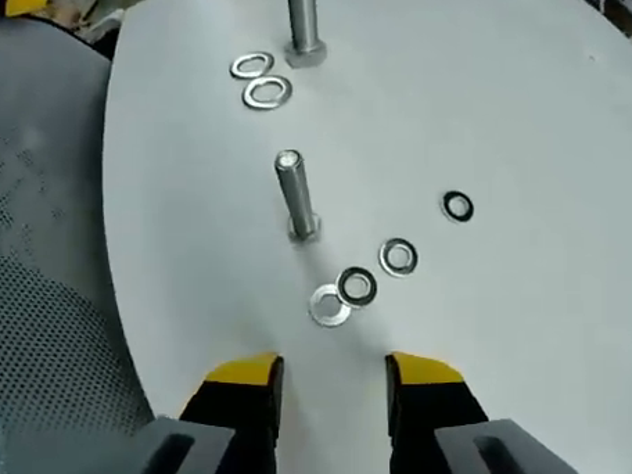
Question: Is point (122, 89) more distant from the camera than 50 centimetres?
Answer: no

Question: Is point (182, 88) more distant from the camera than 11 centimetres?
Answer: yes

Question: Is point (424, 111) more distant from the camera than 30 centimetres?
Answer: no

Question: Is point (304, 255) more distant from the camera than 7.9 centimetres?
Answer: yes

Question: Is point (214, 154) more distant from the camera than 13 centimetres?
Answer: yes

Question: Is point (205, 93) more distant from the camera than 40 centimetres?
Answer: no

